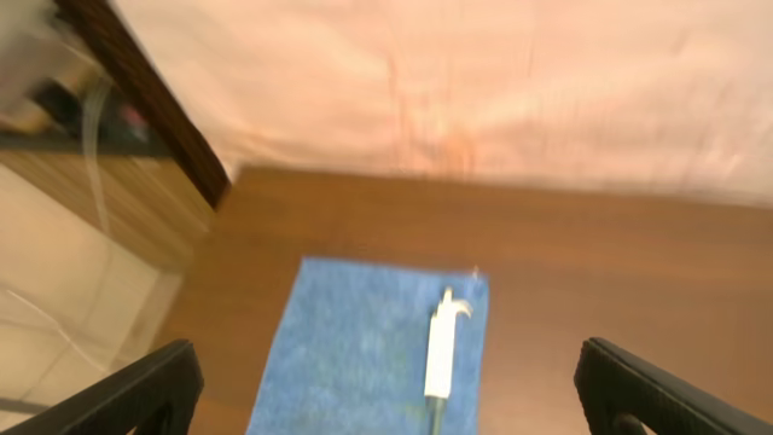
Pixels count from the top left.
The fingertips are 448 mm off the table.
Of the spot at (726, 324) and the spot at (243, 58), the spot at (243, 58) is higher.
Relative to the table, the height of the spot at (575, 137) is 103 mm.
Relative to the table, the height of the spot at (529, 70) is 208 mm.
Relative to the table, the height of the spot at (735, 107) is 166 mm.
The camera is 548 mm above the table.
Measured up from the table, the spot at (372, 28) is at 265 mm.
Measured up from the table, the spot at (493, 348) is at 0 mm.
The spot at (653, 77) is 206 mm above the table.
